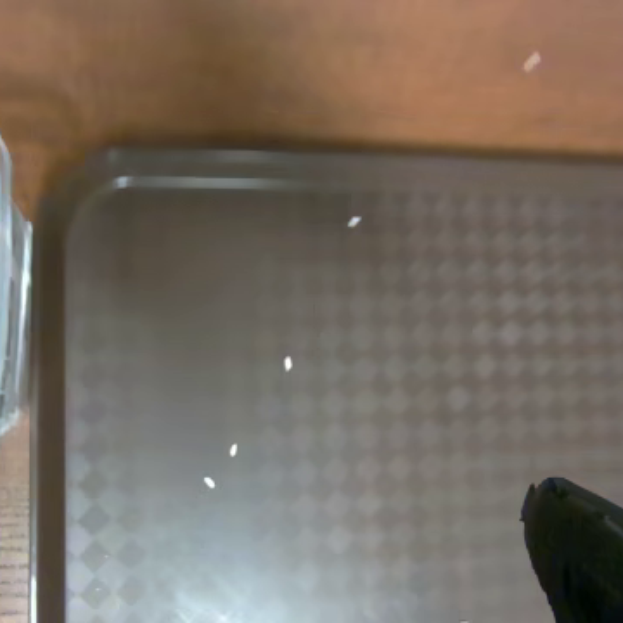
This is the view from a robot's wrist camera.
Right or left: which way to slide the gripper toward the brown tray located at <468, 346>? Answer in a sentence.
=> To line up with the brown tray located at <468, 346>, the gripper must shift right.
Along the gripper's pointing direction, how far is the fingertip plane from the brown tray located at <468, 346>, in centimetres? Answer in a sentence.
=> The axial distance from the jaws to the brown tray located at <468, 346> is 20.6 centimetres.
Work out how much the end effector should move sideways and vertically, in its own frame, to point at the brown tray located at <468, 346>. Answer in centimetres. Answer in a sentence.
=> Move the gripper 12.0 centimetres to the right and 8.5 centimetres down.
